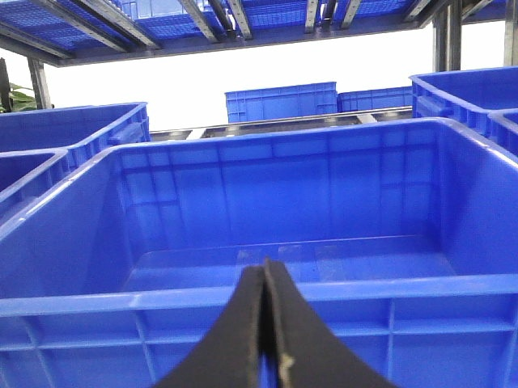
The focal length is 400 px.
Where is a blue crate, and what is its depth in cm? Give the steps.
Location: (313, 99)
Opposite edges: (226, 107), (336, 97)
Size in pixels = sqrt((336 - 226)^2 + (107 - 97)^2) = 110 px
Physical size: about 42.3 cm
Distance = focal length * physical size / size in pixels = 400 * 42.3 / 110 = 153.8 cm
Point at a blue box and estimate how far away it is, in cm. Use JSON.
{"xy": [83, 129], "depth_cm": 85.3}
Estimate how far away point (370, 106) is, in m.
1.840
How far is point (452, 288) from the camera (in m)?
0.204
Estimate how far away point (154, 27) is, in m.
1.923
